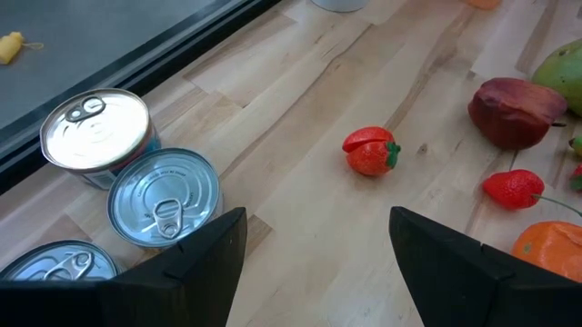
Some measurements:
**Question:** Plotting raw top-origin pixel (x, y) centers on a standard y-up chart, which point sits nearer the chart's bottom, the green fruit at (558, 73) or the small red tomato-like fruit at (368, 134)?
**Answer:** the green fruit

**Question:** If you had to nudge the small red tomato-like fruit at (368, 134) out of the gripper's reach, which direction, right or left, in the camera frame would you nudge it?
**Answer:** right

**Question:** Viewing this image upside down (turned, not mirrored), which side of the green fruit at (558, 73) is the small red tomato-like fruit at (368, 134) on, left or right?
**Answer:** right

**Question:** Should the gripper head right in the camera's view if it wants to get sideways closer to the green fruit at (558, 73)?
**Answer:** yes

